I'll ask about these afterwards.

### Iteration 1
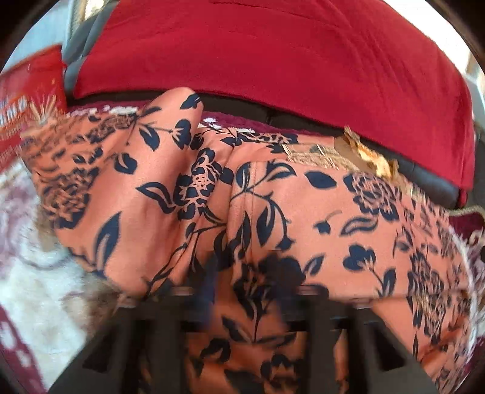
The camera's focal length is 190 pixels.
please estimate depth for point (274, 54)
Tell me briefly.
Maybe 270 mm.
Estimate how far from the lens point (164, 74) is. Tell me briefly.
294 mm, roughly.

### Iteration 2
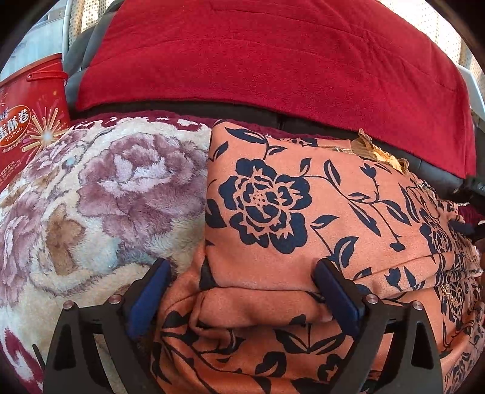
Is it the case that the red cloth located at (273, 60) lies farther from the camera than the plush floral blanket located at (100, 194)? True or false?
True.
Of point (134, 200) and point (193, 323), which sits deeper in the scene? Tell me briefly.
Point (134, 200).
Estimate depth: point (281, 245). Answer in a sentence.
The camera is 111 mm from point (281, 245).
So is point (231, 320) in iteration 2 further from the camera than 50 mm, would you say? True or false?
True.
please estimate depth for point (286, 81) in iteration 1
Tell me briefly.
About 293 mm.
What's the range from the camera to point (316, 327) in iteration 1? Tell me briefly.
Somewhere near 55 mm.
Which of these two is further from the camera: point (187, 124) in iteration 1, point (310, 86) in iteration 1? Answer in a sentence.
I'd go with point (310, 86) in iteration 1.
